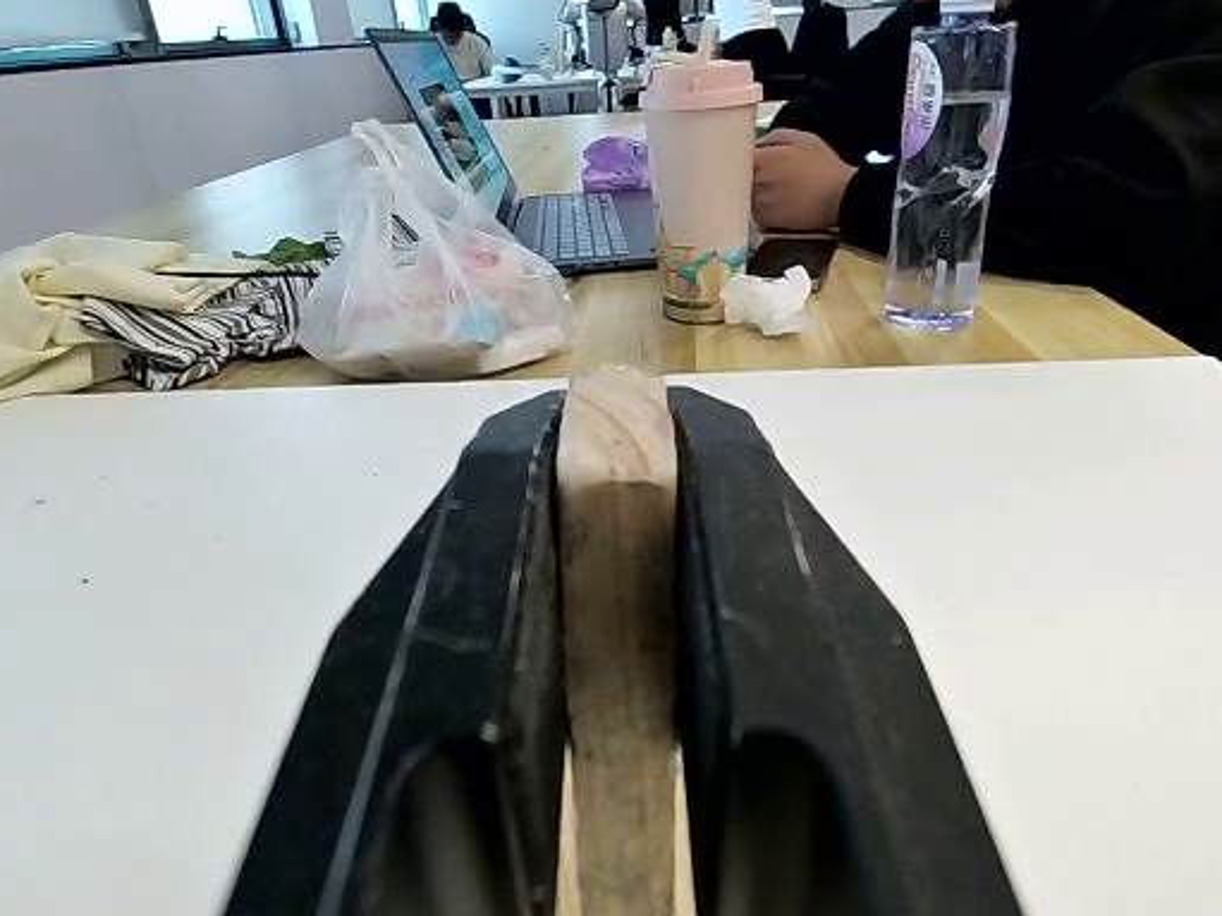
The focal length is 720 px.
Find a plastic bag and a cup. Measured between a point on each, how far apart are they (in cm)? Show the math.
Plastic bag: at (434, 290), depth ≈ 49.6 cm
Cup: at (699, 104), depth ≈ 49.8 cm
Gap in the image plane ≈ 22.2 cm
Depth gap = 49.8 - 49.6 = 0.2 cm
Total distance = √(gap in the image plane² + depth gap²) = √(22.2² + 0.2²) = 22.2 cm
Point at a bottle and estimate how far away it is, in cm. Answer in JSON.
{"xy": [960, 56], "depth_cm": 45.0}
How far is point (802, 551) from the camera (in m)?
0.063
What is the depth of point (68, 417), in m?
0.449
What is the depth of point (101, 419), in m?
0.443
